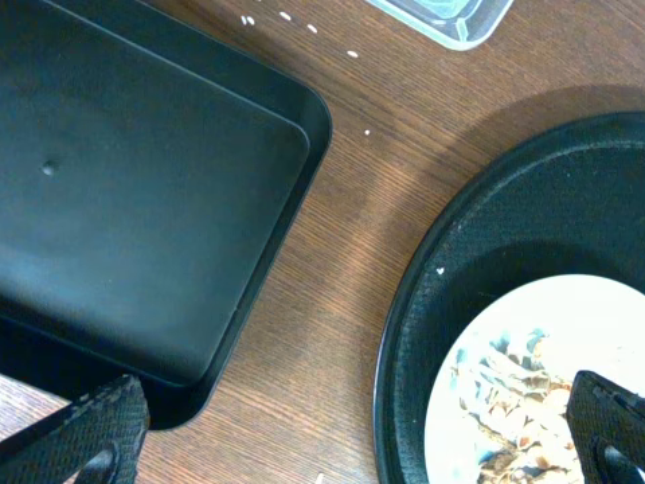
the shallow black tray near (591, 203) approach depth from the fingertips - 200 mm.
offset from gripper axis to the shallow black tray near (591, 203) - Right by 153 mm, down by 31 mm.
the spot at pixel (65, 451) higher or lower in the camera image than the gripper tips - Lower.
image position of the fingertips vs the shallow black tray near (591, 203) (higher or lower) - Lower.
